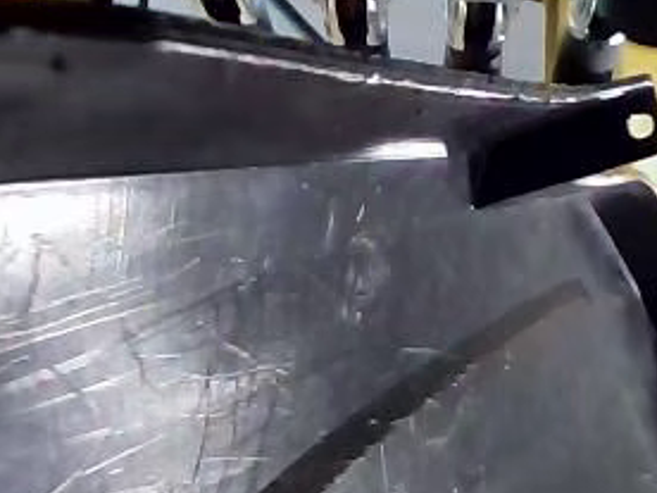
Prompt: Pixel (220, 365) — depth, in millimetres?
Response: 133 mm

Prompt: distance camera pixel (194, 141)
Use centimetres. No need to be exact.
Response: 12 cm

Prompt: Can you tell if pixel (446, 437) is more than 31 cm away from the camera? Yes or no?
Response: no

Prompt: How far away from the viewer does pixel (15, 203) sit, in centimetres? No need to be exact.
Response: 12 cm

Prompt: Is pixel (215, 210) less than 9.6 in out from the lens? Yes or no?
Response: yes

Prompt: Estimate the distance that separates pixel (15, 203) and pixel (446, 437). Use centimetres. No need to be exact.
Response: 9 cm

